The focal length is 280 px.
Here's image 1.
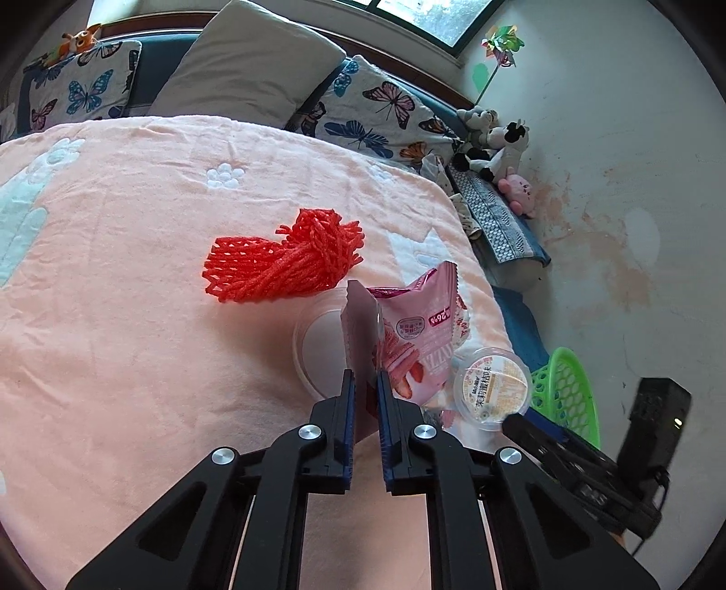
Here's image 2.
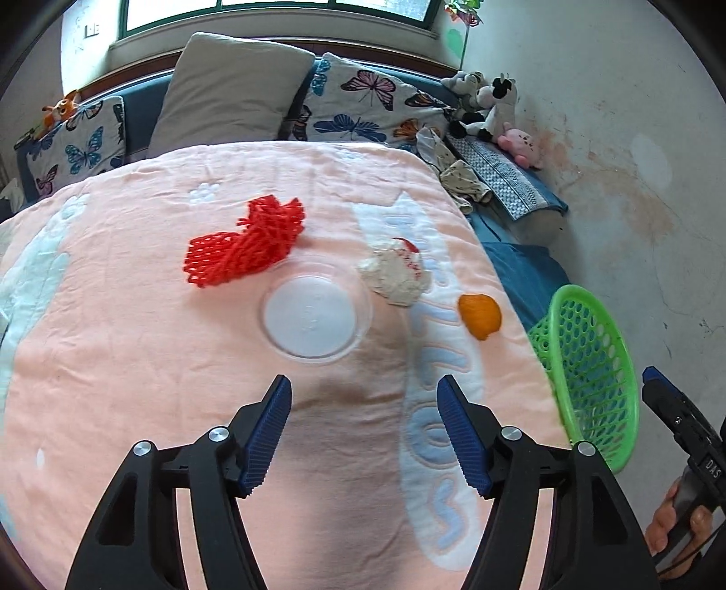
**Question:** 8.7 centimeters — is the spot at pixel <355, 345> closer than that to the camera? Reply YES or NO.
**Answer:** NO

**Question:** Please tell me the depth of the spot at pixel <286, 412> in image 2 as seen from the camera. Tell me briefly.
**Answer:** 10.9 centimeters, roughly.

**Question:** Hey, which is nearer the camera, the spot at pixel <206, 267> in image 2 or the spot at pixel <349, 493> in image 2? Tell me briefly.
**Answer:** Pretty sure it's the spot at pixel <349, 493> in image 2.

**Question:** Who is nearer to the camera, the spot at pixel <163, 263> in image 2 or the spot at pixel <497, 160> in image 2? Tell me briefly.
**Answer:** the spot at pixel <163, 263> in image 2

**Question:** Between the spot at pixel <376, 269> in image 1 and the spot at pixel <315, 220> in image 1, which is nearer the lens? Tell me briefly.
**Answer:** Going with the spot at pixel <315, 220> in image 1.

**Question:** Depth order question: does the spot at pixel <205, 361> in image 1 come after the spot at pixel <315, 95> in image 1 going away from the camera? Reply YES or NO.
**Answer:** NO

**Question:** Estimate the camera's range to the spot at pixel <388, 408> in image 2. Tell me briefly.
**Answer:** It's roughly 19.6 centimeters from the lens.

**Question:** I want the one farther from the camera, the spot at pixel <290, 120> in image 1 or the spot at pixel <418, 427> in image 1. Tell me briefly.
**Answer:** The spot at pixel <290, 120> in image 1 is the more distant one.

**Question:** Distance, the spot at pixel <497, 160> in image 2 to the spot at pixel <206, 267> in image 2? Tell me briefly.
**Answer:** It comes to 108.5 centimeters.

